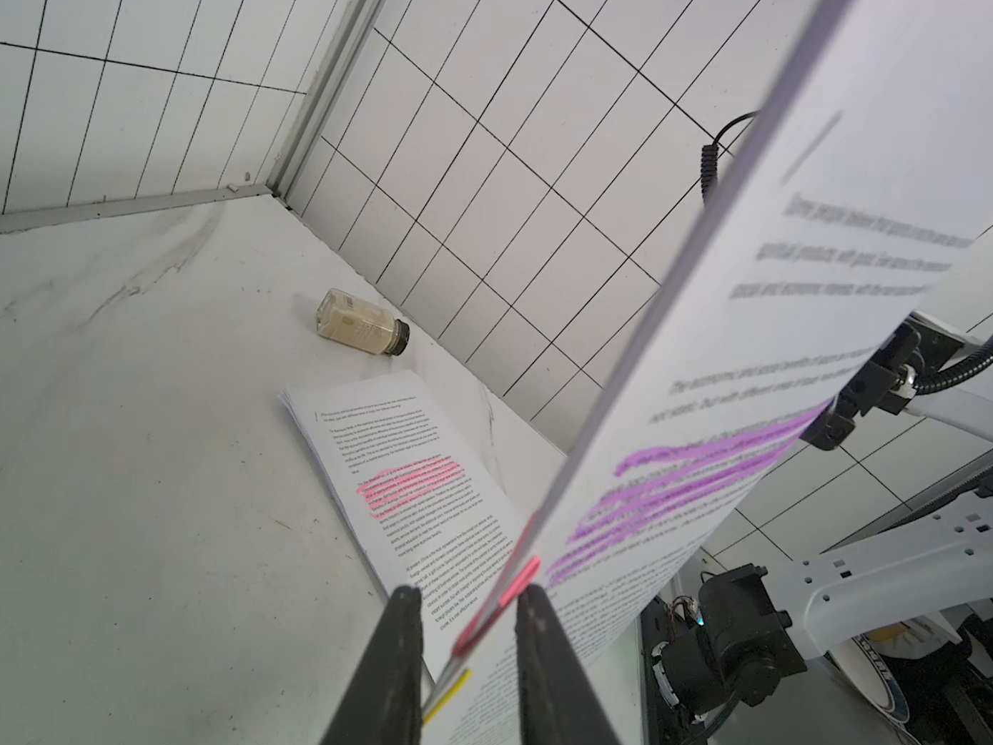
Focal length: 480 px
[INFO] the pink paperclip lateral offset: right 0.5 inches
[INFO] tool-frame up/down offset to the pink paperclip: up 0.3 inches
